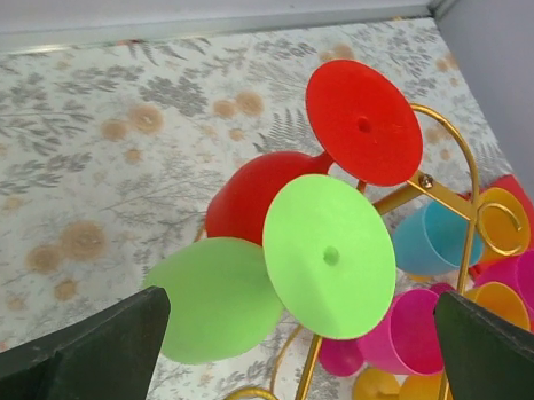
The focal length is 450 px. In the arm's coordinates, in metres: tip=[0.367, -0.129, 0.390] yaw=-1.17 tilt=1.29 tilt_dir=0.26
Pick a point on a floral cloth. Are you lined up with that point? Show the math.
Floral cloth: at (83, 158)
Where the gripper would land if lowered vertically: (193, 349)
Gap right in the picture ≈ -0.094 m
Gap up in the picture ≈ 0.235 m
Picture right, in the arm's axes = (cos(yaw), sin(yaw)) = (cos(-1.17), sin(-1.17)) = (0.390, -0.921)
Picture up, in the arm's axes = (-sin(yaw), cos(yaw)) = (0.921, 0.390)
Move = gap right · picture right + gap up · picture up = -0.094 · (0.390, -0.921) + 0.235 · (0.921, 0.390) = (0.180, 0.178) m
Target = tip + move = (0.367, -0.129) + (0.180, 0.178) = (0.547, 0.049) m
Length of the move = √(0.180² + 0.178²) = 0.253 m
Lined up (within 0.02 m)? 0.253 ≥ 0.02, so no
